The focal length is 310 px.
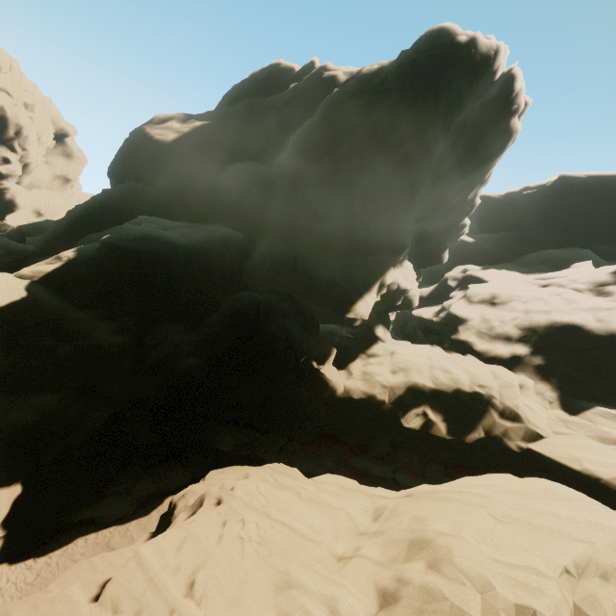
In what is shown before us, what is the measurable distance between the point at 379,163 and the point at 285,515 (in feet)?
81.3

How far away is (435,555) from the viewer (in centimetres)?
596

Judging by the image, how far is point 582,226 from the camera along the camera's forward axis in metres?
45.7

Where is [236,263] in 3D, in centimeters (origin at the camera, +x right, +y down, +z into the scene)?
(-569, -355, 2445)

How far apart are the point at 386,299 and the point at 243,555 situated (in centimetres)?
2204

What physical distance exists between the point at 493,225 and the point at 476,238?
1001 cm

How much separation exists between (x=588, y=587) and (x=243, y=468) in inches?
458

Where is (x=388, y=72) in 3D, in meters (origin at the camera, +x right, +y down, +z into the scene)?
(6.52, -19.08, 24.97)

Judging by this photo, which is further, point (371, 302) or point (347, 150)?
point (347, 150)

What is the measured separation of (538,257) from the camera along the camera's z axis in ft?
132

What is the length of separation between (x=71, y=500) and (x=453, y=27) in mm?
40041

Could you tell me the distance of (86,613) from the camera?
6121mm

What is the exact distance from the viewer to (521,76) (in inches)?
1136

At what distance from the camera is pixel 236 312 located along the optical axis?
18.5 m

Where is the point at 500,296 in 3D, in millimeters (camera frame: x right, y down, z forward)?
(17875, -1030, 28672)

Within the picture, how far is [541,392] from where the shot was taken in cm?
2136

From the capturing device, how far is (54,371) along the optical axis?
1514 centimetres

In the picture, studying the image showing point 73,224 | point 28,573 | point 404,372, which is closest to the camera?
point 28,573

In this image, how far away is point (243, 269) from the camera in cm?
2458

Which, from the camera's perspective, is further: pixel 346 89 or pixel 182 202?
pixel 182 202

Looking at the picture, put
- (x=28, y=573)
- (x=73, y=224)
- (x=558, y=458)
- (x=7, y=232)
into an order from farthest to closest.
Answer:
1. (x=7, y=232)
2. (x=73, y=224)
3. (x=558, y=458)
4. (x=28, y=573)

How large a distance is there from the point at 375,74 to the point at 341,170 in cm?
821
